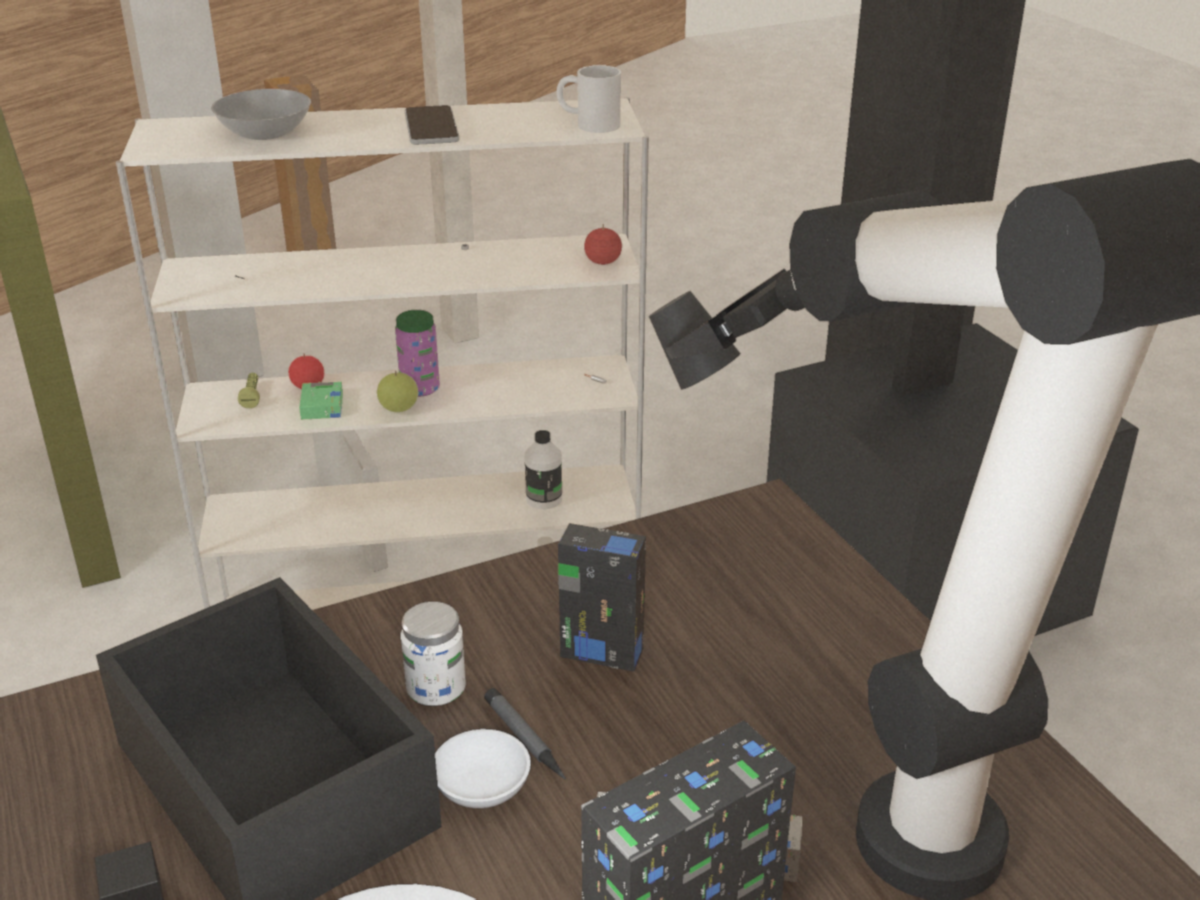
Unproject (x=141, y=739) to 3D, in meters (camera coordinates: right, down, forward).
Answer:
(-0.436, 0.275, 1.304)

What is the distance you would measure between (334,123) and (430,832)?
130.4cm

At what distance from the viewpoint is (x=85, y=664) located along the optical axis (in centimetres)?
260.6

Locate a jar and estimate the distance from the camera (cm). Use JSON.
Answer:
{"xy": [433, 653], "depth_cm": 141.1}

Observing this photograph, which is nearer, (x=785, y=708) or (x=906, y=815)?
(x=906, y=815)

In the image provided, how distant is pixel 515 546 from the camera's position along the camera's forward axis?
2.923m

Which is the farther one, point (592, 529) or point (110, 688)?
point (592, 529)

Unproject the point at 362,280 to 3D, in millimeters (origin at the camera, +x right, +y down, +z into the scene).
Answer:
(-398, -284, 2297)

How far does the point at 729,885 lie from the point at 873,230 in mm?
564

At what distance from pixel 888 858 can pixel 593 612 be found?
40.4cm

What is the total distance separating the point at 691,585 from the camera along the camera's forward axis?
1.630 metres

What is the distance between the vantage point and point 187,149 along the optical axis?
212.0cm

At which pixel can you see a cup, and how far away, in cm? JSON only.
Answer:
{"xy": [678, 327], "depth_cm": 151.9}

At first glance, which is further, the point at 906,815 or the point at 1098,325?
the point at 906,815

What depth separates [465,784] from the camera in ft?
4.451

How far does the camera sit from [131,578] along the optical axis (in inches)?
111.37

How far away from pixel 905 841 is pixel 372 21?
391.3cm

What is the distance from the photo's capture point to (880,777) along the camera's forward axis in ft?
4.356

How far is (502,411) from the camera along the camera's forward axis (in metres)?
2.418
